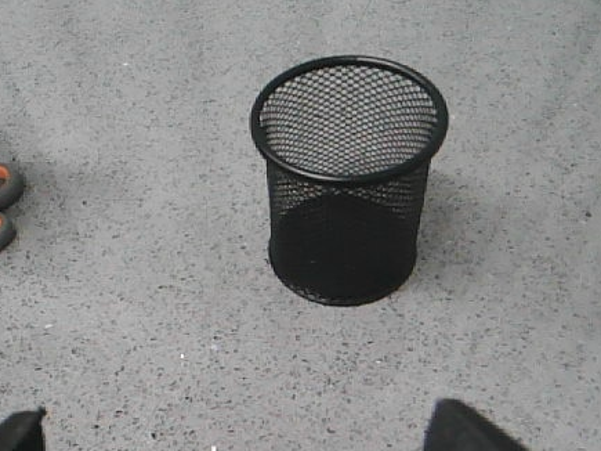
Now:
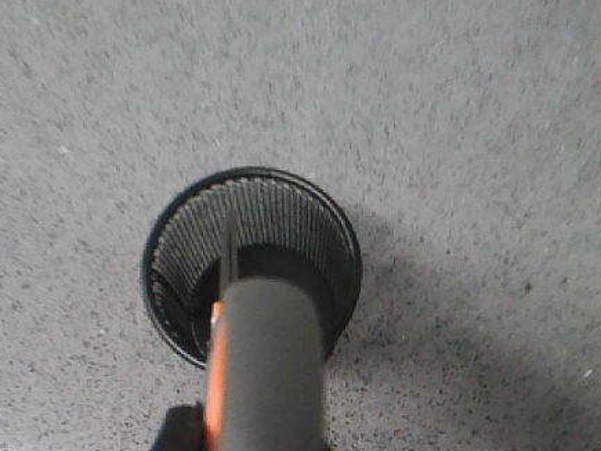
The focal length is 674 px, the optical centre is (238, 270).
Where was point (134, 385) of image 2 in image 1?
[224, 300]
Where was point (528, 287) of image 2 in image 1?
[588, 214]
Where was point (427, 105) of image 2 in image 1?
[473, 99]
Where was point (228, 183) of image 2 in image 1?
[324, 74]
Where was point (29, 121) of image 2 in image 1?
[127, 121]
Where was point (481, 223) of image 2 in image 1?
[538, 172]
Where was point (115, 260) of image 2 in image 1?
[203, 210]
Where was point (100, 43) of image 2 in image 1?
[188, 73]
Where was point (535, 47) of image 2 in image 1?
[557, 62]
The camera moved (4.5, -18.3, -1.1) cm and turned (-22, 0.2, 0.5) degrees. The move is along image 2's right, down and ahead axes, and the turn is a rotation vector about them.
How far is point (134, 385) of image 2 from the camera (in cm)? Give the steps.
Match in image 1: (224, 300)
Lens distortion: small
With the camera's turn undone = (224, 300) rotated by (22, -0.2, -0.5) degrees = (220, 32)
Disparity in y = 32 - 385 = -353 px
Pixels from centre = 32 - 270 = -238 px
Depth = (focal length · move down - pixels from centre · move ahead) / disparity = (674 · (-18.3) - (-238) · (-1.1)) / (-353) = (-12334.2 - 261.8) / (-353) = -12596 / (-353) = 35.7 cm
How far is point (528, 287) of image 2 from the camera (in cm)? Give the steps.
Match in image 1: (588, 214)
Lens distortion: small
With the camera's turn undone = (588, 214) rotated by (22, -0.2, -0.5) degrees = (624, -73)
Disparity in y = -73 - 287 = -360 px
Pixels from centre = -73 - 270 = -343 px
Depth = (focal length · move down - pixels from centre · move ahead) / disparity = (674 · (-18.3) - (-343) · (-1.1)) / (-360) = (-12334.2 - 377.3) / (-360) = -12711.5 / (-360) = 35.3 cm
